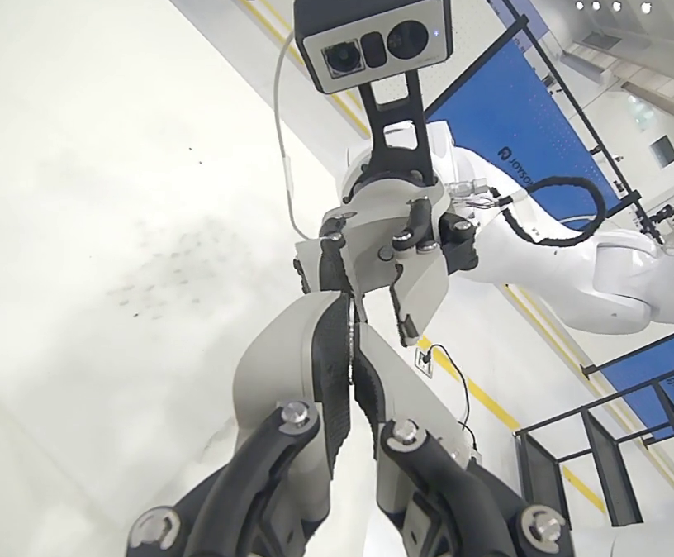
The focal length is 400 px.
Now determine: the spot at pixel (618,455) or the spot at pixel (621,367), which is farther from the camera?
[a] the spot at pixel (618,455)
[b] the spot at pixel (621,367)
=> [b] the spot at pixel (621,367)
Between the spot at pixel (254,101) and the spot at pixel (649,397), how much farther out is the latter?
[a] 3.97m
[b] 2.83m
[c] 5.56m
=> [a] 3.97m
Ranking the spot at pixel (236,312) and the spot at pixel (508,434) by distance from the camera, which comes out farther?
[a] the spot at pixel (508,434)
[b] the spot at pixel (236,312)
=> [a] the spot at pixel (508,434)
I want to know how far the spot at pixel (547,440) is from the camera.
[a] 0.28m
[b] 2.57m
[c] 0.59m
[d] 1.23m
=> [b] 2.57m
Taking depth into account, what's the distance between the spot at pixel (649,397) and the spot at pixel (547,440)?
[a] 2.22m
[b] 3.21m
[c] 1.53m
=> [b] 3.21m
